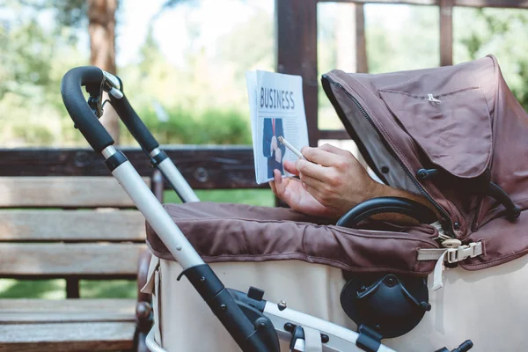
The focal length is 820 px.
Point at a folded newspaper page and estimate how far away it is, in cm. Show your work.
Location: (275, 120)
Opposite edges: (271, 179), (275, 73)
Size in the image = √((275 - 271)² + (179 - 73)²) = 106 px
Physical size ≈ 18.9 cm
Distance = focal length · physical size / size in the image = 820 · 18.9 / 106 = 146.2 cm
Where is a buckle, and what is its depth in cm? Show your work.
Location: (461, 253)
Opposite edges: (446, 257), (476, 248)
Size in the image = √((476 - 446)² + (257 - 248)²) = 31 px
Physical size ≈ 4.7 cm
Distance = focal length · physical size / size in the image = 820 · 4.7 / 31 = 124.3 cm
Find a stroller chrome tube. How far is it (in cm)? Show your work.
Location: (154, 213)
Opposite edges: (106, 148), (194, 266)
Size in the image = √((194 - 106)² + (266 - 148)²) = 147 px
Physical size ≈ 21.5 cm
Distance = focal length · physical size / size in the image = 820 · 21.5 / 147 = 119.9 cm
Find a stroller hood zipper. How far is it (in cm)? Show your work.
Location: (387, 146)
Opposite edges: (324, 76), (454, 238)
Size in the image = √((454 - 324)² + (238 - 76)²) = 208 px
Physical size ≈ 32.6 cm
Distance = focal length · physical size / size in the image = 820 · 32.6 / 208 = 128.5 cm
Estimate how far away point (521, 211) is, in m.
1.338
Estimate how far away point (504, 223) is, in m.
1.307
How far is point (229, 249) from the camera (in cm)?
123.8
